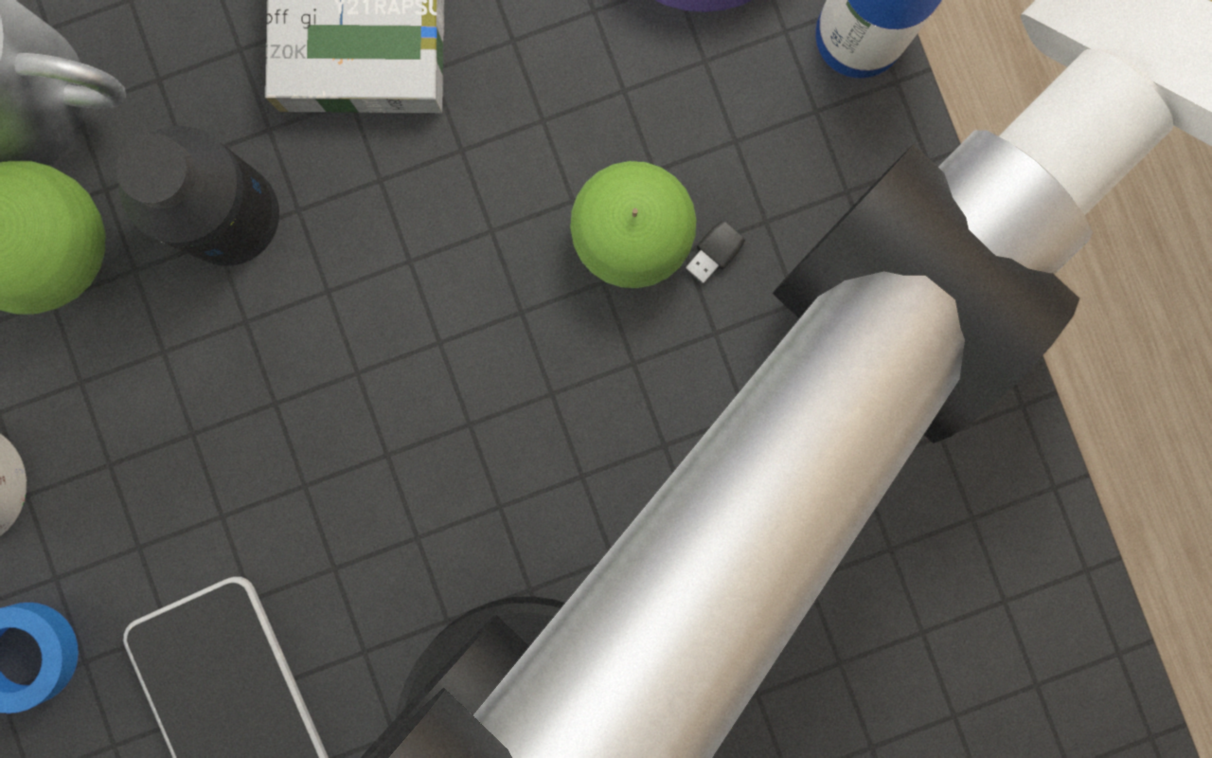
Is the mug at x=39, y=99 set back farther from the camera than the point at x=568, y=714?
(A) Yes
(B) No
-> (A)
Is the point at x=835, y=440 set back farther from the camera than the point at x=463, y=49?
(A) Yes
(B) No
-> (B)
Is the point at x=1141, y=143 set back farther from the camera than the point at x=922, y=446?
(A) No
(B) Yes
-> (A)
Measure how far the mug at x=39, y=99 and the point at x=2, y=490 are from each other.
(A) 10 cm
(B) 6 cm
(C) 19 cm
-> (C)
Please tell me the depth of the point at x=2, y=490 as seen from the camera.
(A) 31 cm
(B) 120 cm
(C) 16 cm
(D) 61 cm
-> (D)
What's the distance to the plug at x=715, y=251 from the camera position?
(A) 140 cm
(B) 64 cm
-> (B)
